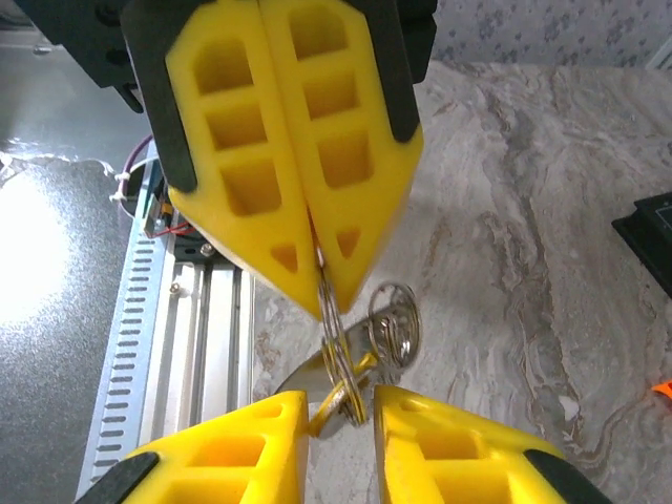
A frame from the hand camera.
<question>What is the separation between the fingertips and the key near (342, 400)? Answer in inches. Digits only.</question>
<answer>0.1</answer>
